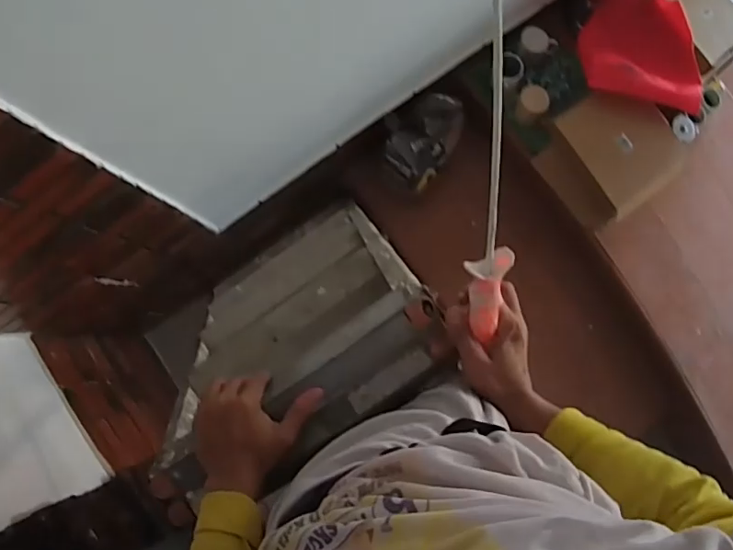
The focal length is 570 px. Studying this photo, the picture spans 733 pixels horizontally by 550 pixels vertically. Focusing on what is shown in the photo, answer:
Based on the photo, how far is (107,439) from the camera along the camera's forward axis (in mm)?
1183

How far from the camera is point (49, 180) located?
71.8 cm

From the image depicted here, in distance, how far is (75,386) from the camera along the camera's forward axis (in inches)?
47.65

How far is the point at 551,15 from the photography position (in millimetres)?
1419

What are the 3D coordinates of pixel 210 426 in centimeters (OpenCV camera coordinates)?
(-15.6, 15.7, 54.9)

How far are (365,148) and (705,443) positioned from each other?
131.2 centimetres

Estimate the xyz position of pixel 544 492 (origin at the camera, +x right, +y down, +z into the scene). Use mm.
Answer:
(127, 151, 360)

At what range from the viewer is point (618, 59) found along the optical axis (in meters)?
1.193

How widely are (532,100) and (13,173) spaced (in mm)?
1230

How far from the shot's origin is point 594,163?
1.211m

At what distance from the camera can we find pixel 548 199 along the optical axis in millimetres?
1506

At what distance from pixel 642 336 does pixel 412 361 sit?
1.150m

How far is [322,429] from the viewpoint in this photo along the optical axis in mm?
574

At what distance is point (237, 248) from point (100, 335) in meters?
0.537

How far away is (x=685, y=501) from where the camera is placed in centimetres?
37.7

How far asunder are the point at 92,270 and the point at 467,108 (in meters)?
1.025

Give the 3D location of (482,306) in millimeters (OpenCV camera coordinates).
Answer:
(108, 30, 516)
